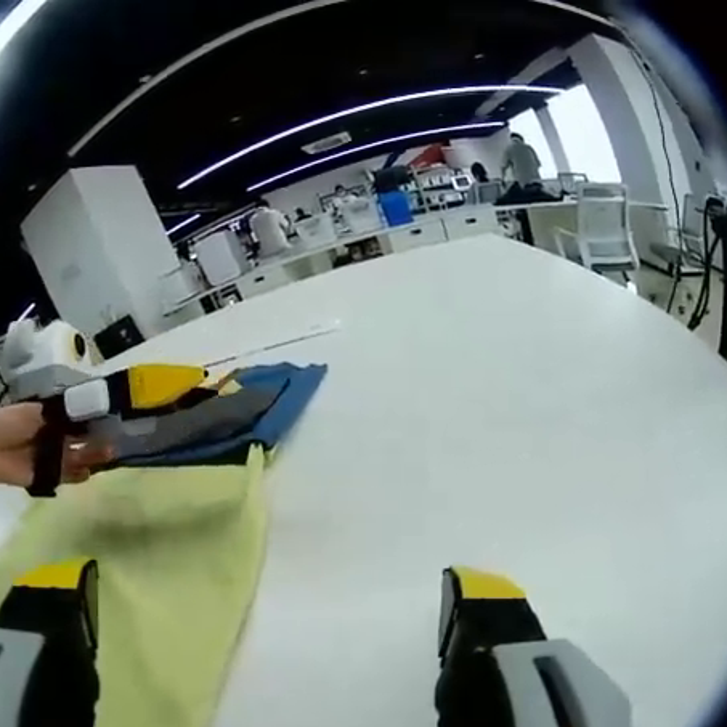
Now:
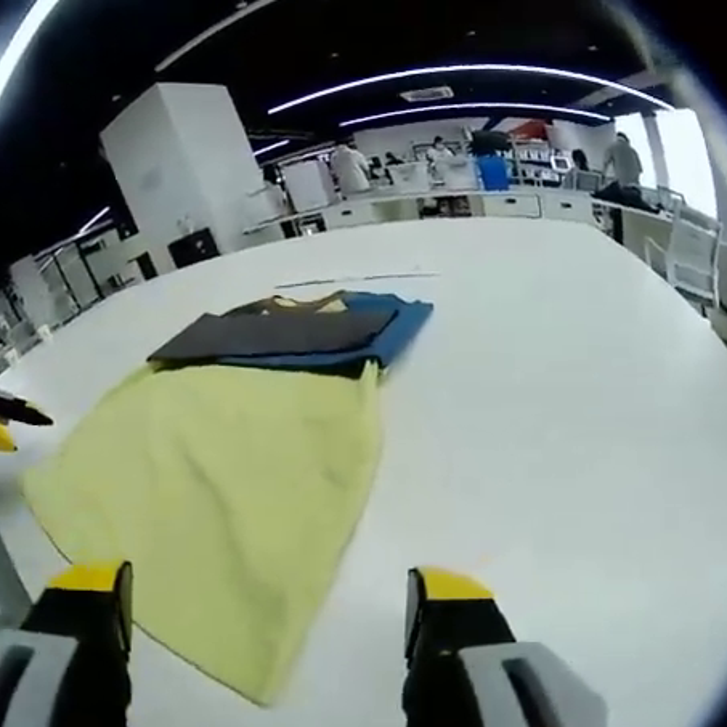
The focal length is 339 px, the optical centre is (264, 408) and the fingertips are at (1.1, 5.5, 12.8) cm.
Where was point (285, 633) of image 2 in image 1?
out of view
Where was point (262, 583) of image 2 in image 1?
[162, 688]
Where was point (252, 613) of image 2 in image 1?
[157, 717]
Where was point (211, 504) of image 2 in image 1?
[117, 611]
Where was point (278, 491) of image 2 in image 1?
[170, 595]
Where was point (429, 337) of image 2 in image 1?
[323, 400]
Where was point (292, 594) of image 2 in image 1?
[189, 698]
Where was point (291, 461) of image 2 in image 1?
[180, 562]
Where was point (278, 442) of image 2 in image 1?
[169, 544]
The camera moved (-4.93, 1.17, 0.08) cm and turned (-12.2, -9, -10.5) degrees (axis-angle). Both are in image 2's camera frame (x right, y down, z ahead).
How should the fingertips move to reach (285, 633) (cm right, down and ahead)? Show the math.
In image 1: out of view, so can't triangulate
Depth by eye ~ 12.5 cm
Right of the camera ~ 0.9 cm
Down from the camera ~ 9.9 cm
Offset = (right, down, depth) - fingertips = (0.9, 9.9, 12.5) - (1.1, 5.5, 12.8) = (-0.2, 4.4, -0.3) cm
Between the fingers? no
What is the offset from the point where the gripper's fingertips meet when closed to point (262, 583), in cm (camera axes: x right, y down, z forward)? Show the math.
In image 1: (162, 688)
Lens distortion: too large to triangulate
Depth by eye ~ 15.0 cm
Right of the camera ~ -0.1 cm
Down from the camera ~ 8.5 cm
Offset = (right, down, depth) - fingertips = (-0.1, 8.5, 15.0) - (1.1, 5.5, 12.8) = (-1.2, 3.0, 2.2) cm
Between the fingers? no
